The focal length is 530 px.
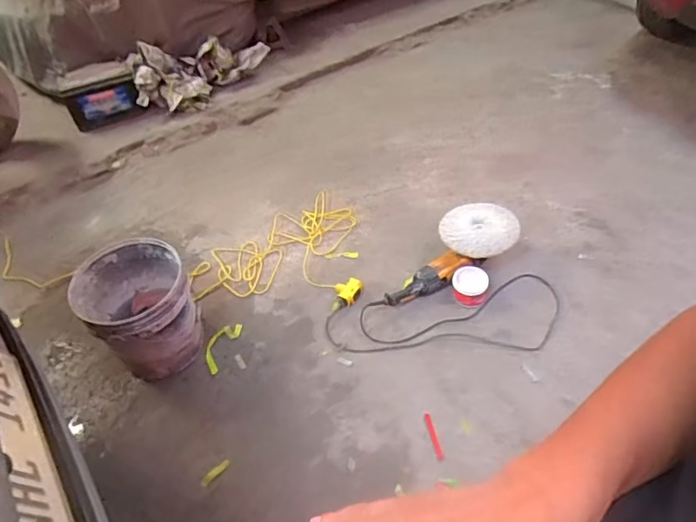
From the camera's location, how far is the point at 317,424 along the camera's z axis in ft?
4.685

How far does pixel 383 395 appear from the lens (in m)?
1.474

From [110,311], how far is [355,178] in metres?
1.016

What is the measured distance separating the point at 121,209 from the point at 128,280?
655mm

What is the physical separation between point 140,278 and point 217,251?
0.323 m

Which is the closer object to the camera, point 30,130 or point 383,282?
point 383,282

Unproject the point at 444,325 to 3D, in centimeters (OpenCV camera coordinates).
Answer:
(29.5, 19.9, 161.3)

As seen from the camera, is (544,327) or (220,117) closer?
(544,327)

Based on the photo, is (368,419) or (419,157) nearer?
(368,419)

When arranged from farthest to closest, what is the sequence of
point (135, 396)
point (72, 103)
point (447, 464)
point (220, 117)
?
1. point (220, 117)
2. point (72, 103)
3. point (135, 396)
4. point (447, 464)

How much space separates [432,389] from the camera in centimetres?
148.1

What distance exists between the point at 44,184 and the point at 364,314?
136.9cm

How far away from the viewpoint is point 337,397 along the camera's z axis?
1476 mm

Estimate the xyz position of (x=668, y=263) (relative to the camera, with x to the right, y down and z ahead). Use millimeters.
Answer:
(1074, 7, 1764)

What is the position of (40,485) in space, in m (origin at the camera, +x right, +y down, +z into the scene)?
(-0.424, 0.310, 0.726)

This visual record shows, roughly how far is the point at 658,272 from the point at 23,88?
268.9 cm

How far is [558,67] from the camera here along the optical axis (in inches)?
101.85

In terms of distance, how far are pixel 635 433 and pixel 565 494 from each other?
66 mm

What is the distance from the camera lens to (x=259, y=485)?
1.328m

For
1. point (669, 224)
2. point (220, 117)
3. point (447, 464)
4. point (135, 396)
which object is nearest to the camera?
point (447, 464)

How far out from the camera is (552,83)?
8.326 feet

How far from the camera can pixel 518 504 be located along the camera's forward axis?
293mm

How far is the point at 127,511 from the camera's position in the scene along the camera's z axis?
133.4 centimetres
